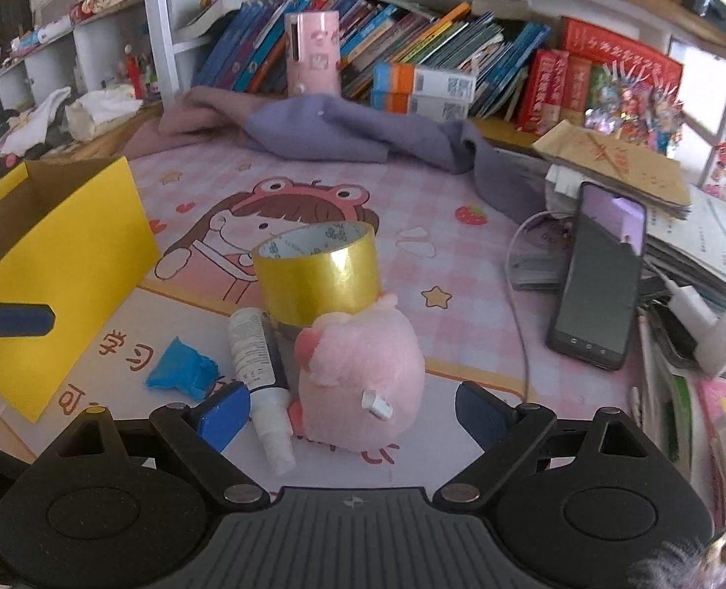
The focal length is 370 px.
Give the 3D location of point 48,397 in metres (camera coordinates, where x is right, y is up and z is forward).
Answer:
(-0.257, -0.084, 0.210)

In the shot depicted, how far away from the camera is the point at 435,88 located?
1.490 feet

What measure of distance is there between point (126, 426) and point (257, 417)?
0.441ft

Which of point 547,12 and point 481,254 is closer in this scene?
point 481,254

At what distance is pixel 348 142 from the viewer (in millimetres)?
452

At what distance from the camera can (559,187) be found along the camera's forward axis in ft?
0.989

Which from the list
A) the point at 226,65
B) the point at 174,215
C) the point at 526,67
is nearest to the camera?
the point at 174,215

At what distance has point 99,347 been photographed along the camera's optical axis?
0.834 feet

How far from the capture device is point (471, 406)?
11.7 centimetres

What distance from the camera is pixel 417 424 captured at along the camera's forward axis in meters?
0.226

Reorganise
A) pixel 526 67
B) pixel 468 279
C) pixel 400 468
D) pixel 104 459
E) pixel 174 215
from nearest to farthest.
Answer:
pixel 104 459, pixel 400 468, pixel 468 279, pixel 174 215, pixel 526 67

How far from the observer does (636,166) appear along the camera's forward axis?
0.979ft

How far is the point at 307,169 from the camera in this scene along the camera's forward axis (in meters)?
0.454

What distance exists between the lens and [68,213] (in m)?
0.209

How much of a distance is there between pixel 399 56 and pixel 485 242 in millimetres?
337

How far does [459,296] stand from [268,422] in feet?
0.614

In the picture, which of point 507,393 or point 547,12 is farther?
point 547,12

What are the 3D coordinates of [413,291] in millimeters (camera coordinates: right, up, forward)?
(42, 3, 309)

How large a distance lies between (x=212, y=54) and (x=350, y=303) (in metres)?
0.648

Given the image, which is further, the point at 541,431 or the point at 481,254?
the point at 481,254

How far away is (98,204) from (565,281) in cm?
38.8

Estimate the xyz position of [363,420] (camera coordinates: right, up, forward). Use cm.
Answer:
(0.0, -6.2, 17.5)

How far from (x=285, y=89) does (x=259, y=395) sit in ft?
1.891
